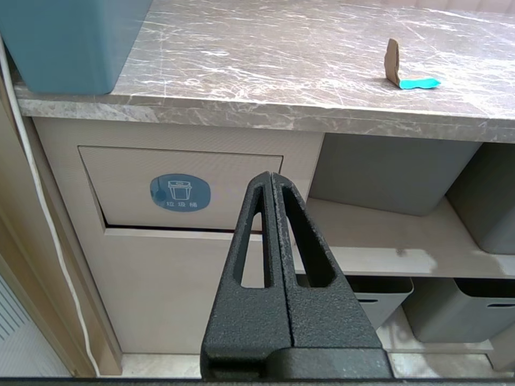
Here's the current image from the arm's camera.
how wide would u say the blue sticker at column 179, row 192 is
I need it in cm. Tell me briefly.

It measures about 10.2 cm.

Could you estimate how far the blue sticker at column 179, row 192 is from the camera in cm? Tell me briefly.

About 59.6 cm.

